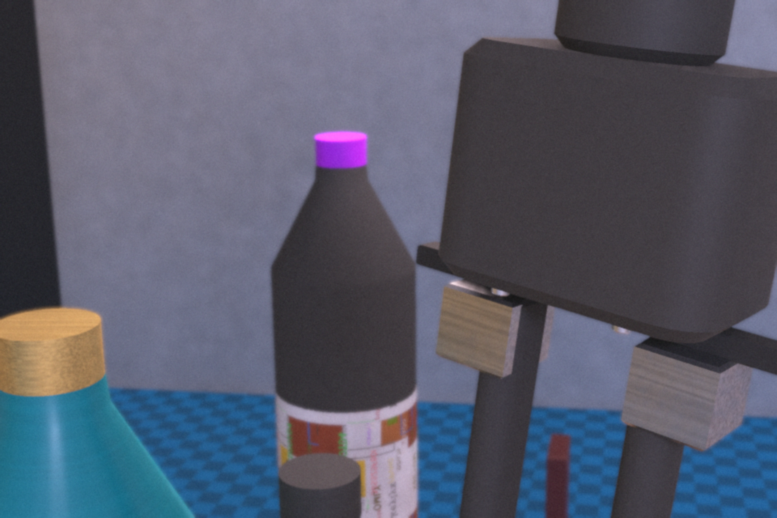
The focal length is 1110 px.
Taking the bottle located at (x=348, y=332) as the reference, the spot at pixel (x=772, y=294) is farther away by 249 cm.
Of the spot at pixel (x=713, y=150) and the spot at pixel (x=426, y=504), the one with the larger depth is the spot at pixel (x=426, y=504).
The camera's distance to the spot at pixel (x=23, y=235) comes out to 157 cm.
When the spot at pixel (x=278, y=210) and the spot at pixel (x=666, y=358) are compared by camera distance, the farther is the spot at pixel (x=278, y=210).
